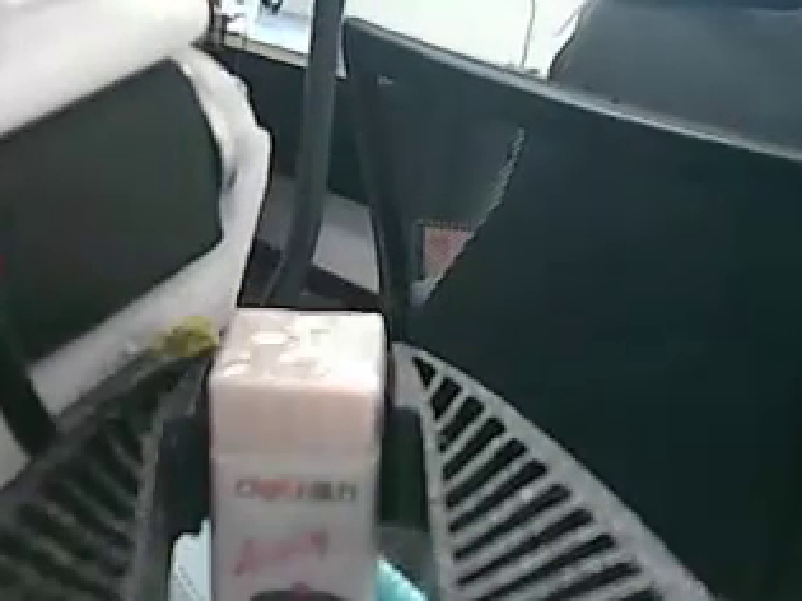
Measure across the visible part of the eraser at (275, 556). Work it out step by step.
Real size: about 1.8 cm
Edges: (212, 554), (375, 561)
Size in the image = sqrt((375 - 212)^2 + (561 - 554)^2) = 163 px
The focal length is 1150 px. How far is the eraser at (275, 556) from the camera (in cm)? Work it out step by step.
Depth = focal length * real size / size in the image = 1150 * 1.8 / 163 = 12.7 cm
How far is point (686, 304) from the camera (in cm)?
71.9
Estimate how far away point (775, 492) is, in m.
0.704
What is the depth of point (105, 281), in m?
0.152
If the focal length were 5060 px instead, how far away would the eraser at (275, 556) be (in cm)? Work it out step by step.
Depth = focal length * real size / size in the image = 5060 * 1.8 / 163 = 55.9 cm
